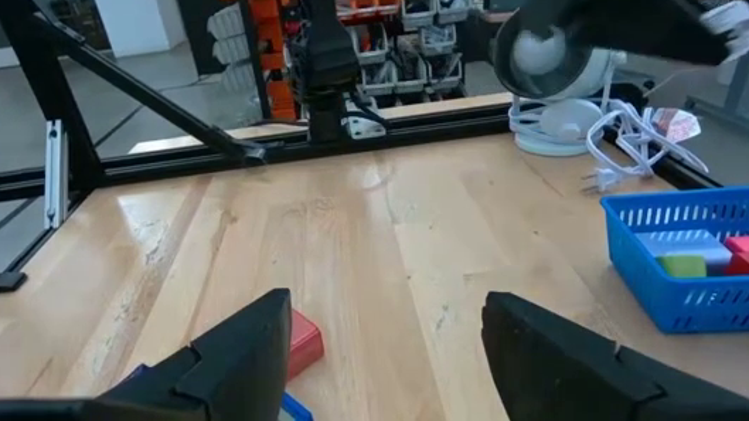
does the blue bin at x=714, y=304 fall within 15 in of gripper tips yes
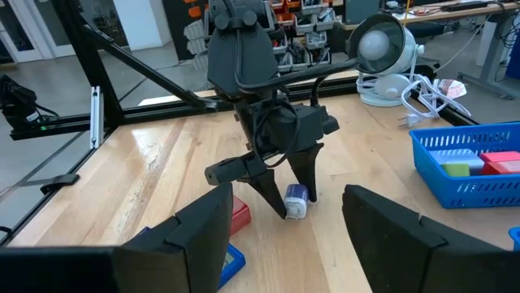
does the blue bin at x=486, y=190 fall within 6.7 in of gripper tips no
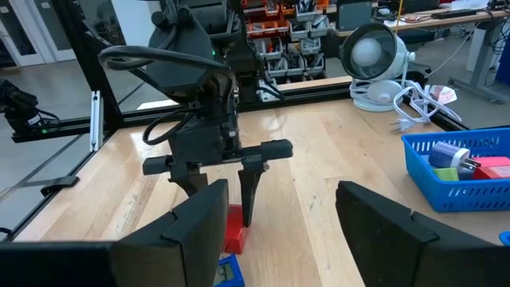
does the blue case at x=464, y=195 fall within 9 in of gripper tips no
